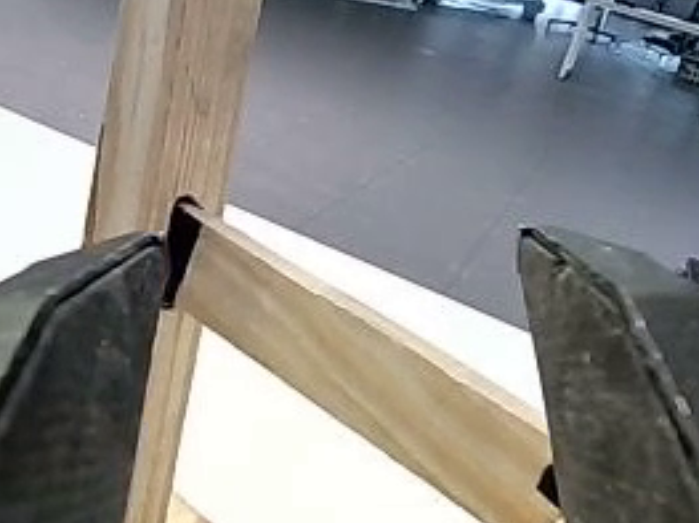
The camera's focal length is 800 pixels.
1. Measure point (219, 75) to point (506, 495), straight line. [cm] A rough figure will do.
Best guess: 12 cm.
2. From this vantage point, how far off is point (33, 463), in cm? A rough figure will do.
7 cm.
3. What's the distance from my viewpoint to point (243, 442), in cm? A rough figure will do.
36 cm from the camera.
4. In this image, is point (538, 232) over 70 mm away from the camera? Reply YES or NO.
YES.
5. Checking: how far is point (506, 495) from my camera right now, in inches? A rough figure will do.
Estimated at 7 in.
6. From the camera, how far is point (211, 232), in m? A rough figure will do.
Point (211, 232) sits about 0.19 m away.
